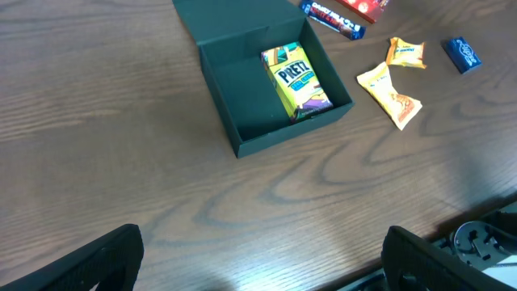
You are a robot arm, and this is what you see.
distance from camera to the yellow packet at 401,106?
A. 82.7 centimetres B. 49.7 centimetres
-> B. 49.7 centimetres
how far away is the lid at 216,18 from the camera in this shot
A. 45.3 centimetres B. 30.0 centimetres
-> A. 45.3 centimetres
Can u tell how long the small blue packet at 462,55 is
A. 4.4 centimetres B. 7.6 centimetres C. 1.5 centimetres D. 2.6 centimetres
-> B. 7.6 centimetres
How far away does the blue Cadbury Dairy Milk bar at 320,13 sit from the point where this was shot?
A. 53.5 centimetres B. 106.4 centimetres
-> A. 53.5 centimetres
